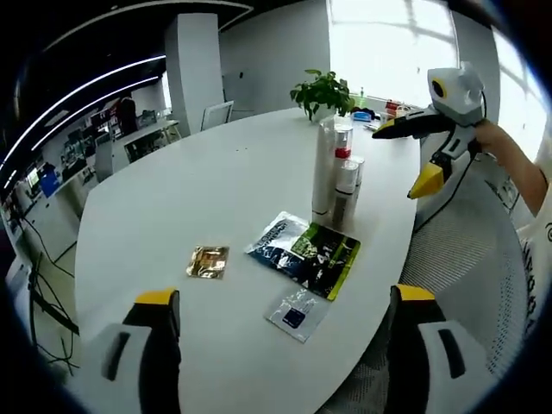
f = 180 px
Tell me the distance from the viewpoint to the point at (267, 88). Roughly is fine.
Approx. 2563 mm

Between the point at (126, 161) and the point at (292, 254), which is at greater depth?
The point at (126, 161)

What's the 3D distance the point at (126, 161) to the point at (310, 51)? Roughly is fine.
Approx. 2800 mm

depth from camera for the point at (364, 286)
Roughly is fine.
Approx. 221 mm

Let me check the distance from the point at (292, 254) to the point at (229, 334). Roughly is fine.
Approx. 152 mm

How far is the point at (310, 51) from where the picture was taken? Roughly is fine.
Approx. 1848 mm

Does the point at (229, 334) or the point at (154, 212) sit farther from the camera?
The point at (154, 212)

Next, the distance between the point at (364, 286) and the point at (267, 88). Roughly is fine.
Approx. 3142 mm

